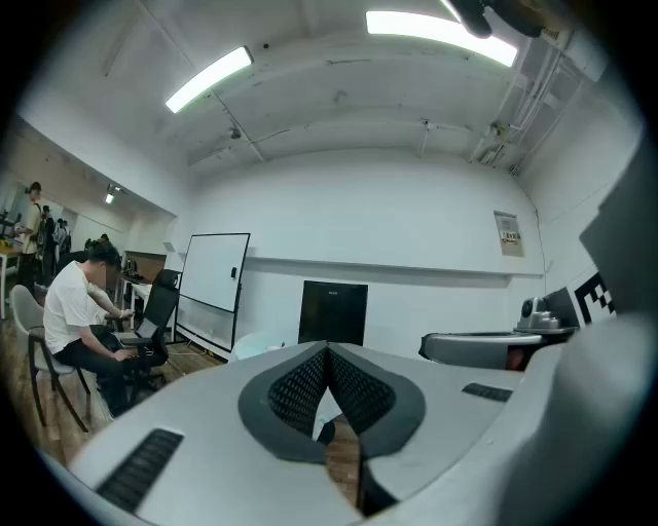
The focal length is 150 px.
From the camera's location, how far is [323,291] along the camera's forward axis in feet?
3.12

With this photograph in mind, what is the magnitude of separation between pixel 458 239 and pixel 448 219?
0.784 feet

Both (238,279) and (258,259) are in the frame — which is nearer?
(238,279)

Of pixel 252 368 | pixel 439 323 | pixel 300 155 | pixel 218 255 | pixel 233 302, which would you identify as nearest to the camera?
pixel 252 368

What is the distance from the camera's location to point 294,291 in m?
1.67

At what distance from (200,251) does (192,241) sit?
0.31m

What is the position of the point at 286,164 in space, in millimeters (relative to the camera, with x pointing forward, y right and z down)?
(1972, -616, -1419)

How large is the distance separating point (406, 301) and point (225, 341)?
7.358ft

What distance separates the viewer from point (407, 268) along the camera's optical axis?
145.1 centimetres

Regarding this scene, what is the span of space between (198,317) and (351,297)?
7.803ft

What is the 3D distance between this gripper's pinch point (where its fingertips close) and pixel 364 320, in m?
0.84

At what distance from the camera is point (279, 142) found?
1772mm

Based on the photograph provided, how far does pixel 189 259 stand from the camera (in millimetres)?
1753

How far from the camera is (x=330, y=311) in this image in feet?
3.01

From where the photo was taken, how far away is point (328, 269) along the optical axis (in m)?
1.65

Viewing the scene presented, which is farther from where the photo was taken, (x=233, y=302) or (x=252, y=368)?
(x=233, y=302)

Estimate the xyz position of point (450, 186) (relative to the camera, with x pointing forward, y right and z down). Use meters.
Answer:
(1.437, 1.420, -0.904)

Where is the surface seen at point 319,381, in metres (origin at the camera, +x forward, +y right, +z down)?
(0.090, -0.007, 0.080)

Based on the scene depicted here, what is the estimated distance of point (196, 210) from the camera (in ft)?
7.29

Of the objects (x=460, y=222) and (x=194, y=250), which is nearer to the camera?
(x=460, y=222)

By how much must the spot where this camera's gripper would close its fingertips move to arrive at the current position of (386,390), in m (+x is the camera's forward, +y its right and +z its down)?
(-0.058, 0.016, 0.000)

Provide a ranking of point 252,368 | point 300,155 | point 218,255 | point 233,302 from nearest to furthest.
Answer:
point 252,368
point 233,302
point 218,255
point 300,155

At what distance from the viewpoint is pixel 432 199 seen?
1.45 metres

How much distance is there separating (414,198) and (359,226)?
2.309ft

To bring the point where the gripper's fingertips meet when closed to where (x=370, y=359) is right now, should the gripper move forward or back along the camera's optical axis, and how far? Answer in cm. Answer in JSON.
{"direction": "back", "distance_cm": 3.1}

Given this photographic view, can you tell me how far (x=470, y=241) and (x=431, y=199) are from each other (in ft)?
2.00

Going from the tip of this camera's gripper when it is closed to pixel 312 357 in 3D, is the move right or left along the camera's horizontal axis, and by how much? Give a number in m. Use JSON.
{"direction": "left", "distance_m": 0.019}
